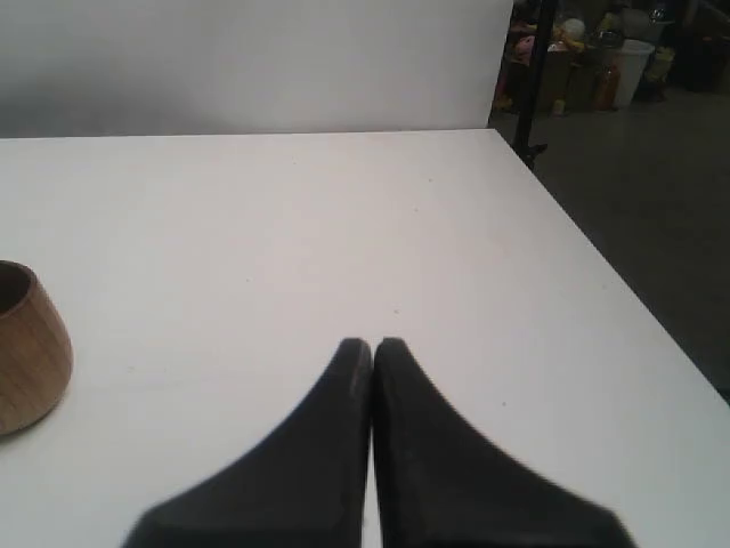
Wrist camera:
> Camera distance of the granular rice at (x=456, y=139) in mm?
I can't spot any granular rice.
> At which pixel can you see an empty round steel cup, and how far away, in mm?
I don't see the empty round steel cup anywhere in the frame.
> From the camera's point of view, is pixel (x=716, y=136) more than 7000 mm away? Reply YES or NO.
NO
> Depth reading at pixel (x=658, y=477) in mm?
311 mm
